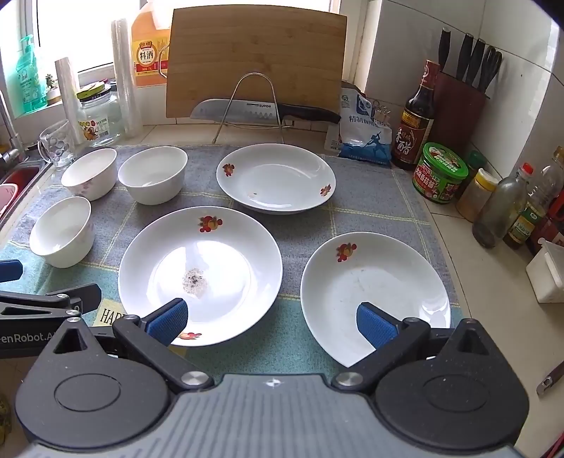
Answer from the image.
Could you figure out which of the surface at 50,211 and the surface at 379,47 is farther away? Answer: the surface at 379,47
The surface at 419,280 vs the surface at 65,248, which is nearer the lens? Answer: the surface at 65,248
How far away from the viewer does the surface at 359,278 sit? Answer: 0.305 m
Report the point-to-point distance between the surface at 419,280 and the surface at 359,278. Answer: 0.081 m
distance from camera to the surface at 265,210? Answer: 0.340 m
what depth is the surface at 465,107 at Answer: 0.373 m
